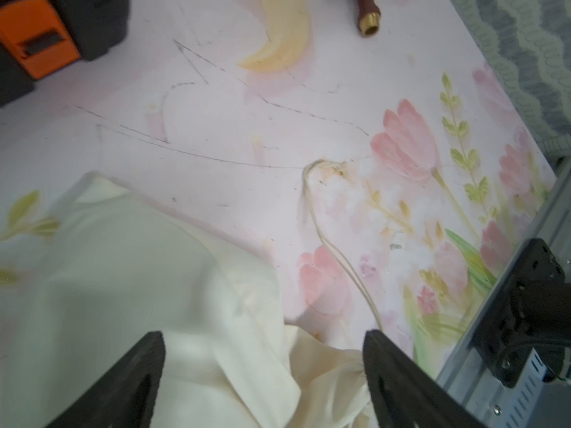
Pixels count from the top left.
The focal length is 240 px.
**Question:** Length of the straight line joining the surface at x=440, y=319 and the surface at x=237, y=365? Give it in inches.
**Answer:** 10.4 inches.

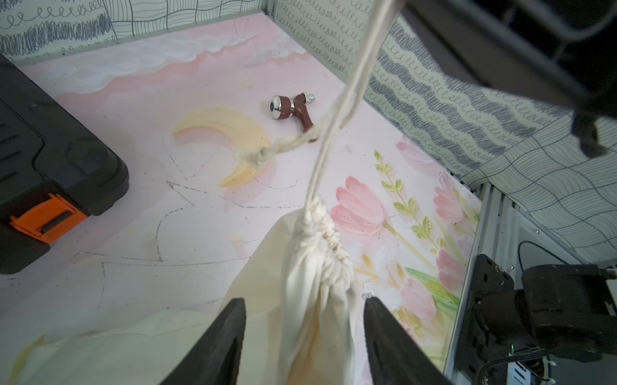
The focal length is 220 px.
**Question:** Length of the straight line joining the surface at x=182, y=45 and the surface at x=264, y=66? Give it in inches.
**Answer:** 6.4 inches.

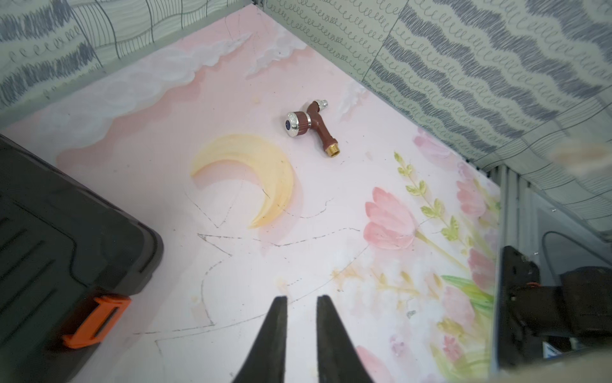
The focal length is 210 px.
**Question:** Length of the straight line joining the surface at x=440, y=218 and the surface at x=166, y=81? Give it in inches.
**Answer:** 21.1 inches.

